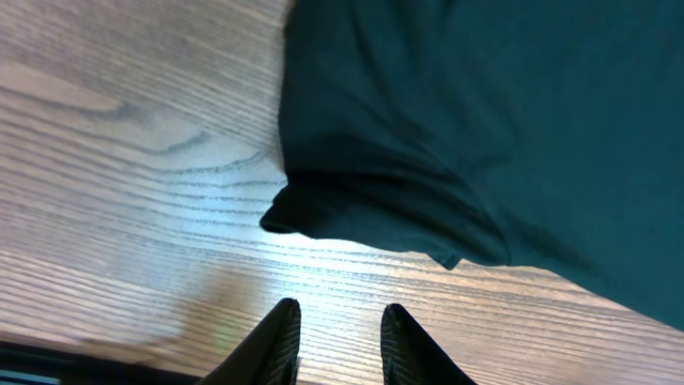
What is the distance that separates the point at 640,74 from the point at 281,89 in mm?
190

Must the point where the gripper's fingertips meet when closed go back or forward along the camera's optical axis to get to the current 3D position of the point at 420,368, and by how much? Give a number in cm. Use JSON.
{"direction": "back", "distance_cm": 3.6}

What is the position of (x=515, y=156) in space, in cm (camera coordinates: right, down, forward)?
(10.0, -2.1, 20.1)

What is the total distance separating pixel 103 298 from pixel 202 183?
4.62 inches

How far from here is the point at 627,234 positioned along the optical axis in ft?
0.77

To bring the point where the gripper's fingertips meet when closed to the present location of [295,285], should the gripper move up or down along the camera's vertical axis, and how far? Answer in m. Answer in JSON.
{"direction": "down", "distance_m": 0.029}

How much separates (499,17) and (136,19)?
168 mm

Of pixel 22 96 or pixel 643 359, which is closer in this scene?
pixel 22 96

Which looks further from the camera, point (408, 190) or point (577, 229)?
point (577, 229)

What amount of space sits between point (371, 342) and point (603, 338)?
7.78 inches

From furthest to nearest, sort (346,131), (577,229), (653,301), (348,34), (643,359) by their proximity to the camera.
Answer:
1. (643,359)
2. (653,301)
3. (577,229)
4. (346,131)
5. (348,34)

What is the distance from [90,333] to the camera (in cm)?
24.5

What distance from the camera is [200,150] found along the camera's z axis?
187 millimetres

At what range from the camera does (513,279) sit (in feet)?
0.82

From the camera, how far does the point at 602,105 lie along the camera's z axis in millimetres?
190

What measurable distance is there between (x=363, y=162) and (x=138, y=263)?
157 millimetres

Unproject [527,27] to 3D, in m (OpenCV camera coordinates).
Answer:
(0.089, -0.081, 0.167)

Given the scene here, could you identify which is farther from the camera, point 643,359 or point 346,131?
point 643,359

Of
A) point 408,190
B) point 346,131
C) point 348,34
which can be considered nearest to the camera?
point 348,34

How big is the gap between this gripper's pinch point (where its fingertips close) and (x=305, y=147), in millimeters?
111

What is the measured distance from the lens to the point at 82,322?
240mm

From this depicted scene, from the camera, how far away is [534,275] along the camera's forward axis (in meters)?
0.25

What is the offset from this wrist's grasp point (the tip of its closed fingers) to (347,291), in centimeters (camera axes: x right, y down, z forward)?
(0.4, 3.5, 14.8)

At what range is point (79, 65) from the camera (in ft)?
0.53

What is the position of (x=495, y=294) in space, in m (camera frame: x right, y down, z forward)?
(0.112, 0.075, 0.254)

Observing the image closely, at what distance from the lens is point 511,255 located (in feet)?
0.76

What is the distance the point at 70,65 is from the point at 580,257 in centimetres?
32.2
